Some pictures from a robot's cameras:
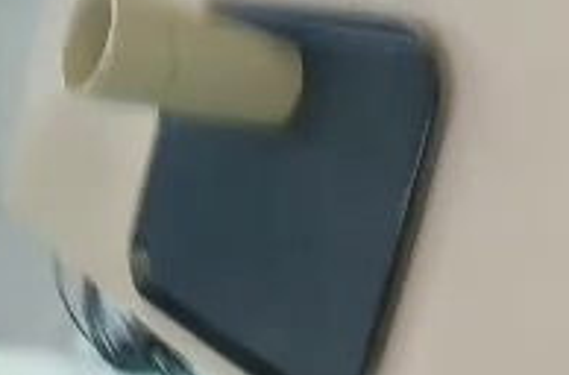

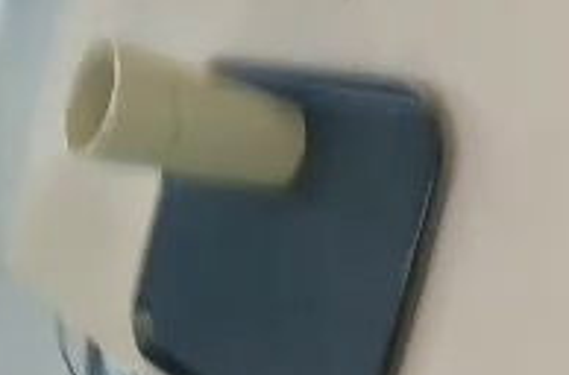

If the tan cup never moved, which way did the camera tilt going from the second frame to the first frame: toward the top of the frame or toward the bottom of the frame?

toward the bottom of the frame

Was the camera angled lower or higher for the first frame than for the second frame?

lower

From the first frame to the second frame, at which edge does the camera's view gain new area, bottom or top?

top

